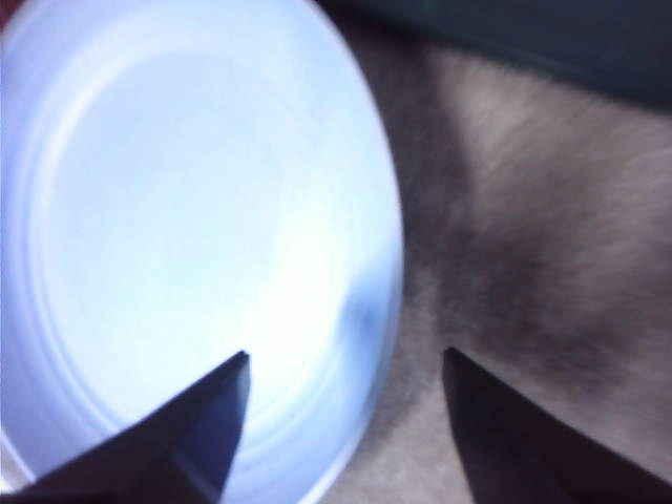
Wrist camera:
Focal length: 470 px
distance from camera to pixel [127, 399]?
It's 0.193 meters away.
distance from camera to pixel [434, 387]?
It's 0.139 meters away.
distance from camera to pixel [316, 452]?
It's 0.144 meters away.
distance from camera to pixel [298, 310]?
It's 0.157 meters away.
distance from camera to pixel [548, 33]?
It's 0.122 meters away.
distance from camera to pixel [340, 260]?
It's 0.151 meters away.
